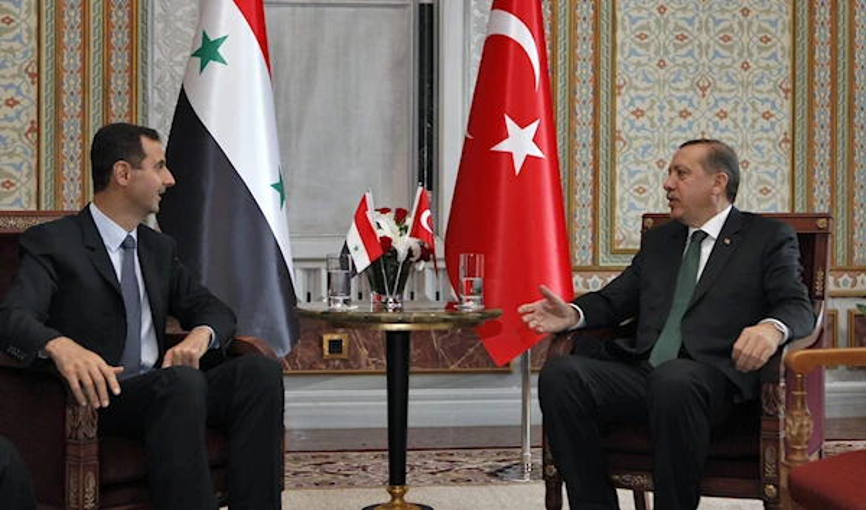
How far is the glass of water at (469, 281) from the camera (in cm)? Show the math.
Edges: (471, 253), (471, 310)
Actual size ≈ 18.7 cm
Apparent size = 310 - 253 = 57 px
Focal length ≈ 1110 px
Distance from the camera = focal length × actual size / apparent size = 1110 × 18.7 / 57 = 364.2 cm
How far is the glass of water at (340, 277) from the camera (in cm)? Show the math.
Edges: (338, 254), (340, 307)
Actual size ≈ 17.1 cm
Apparent size = √((340 - 338)² + (307 - 254)²) = 53 px
Distance from the camera = focal length × actual size / apparent size = 1110 × 17.1 / 53 = 358.1 cm
